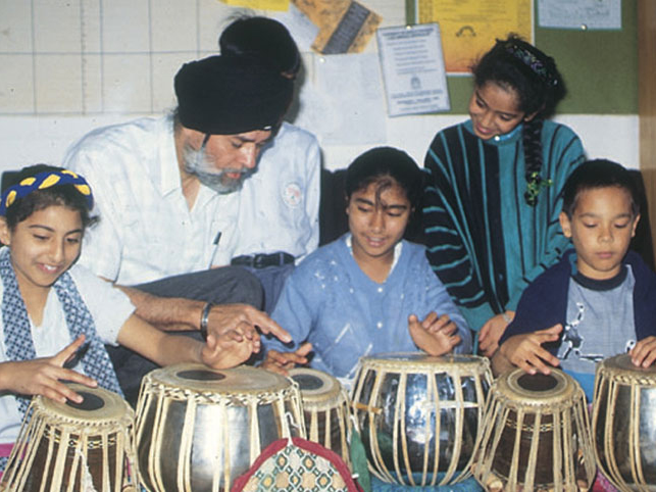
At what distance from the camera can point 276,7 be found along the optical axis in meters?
3.24

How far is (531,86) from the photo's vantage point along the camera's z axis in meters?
2.58

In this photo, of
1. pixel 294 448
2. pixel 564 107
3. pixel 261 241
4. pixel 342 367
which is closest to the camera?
pixel 294 448

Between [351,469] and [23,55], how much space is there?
2.30m

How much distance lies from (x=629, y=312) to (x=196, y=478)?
1.35 meters

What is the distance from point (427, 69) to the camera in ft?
10.9

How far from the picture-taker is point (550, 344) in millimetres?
2259

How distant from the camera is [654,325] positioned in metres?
2.20

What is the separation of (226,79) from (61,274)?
86 centimetres

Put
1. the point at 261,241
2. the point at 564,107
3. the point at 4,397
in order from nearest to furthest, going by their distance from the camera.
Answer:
the point at 4,397, the point at 261,241, the point at 564,107

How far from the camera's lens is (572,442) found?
6.09 ft

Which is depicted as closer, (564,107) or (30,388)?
(30,388)

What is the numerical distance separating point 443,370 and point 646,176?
2.03 metres

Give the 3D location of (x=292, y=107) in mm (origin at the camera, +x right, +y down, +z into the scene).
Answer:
(-154, -597, 3264)

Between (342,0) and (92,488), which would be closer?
(92,488)

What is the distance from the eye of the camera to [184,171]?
261 centimetres

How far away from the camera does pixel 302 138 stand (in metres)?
2.93

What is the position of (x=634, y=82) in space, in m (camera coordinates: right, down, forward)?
(1.39, -0.74, 3.42)

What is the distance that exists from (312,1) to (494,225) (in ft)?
4.22

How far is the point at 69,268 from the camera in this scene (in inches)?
82.5

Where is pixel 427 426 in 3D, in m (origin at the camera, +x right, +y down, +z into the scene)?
(0.25, 0.45, 1.88)

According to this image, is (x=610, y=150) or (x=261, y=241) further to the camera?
(x=610, y=150)

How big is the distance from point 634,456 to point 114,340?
1389mm
